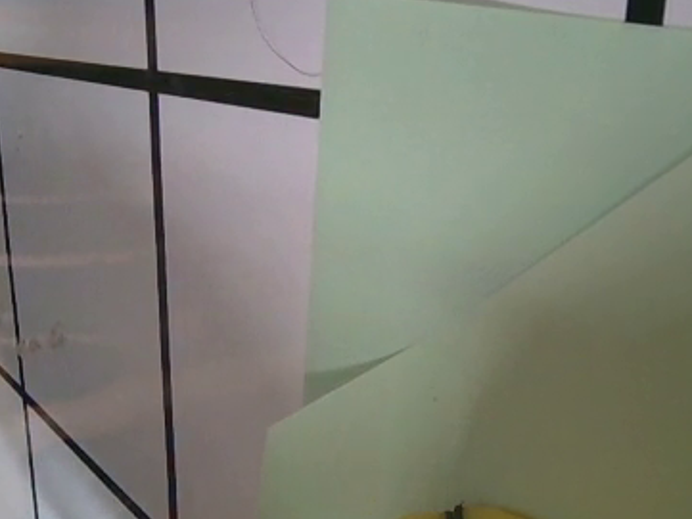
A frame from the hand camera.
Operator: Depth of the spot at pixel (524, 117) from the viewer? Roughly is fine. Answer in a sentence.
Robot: Relative to the camera, the spot at pixel (524, 117) sits at a depth of 8 centimeters.
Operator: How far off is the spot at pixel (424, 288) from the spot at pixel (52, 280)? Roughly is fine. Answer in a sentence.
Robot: A straight line from the spot at pixel (52, 280) to the spot at pixel (424, 288) would be 14 centimeters long.
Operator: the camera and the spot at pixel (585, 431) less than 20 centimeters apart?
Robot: yes
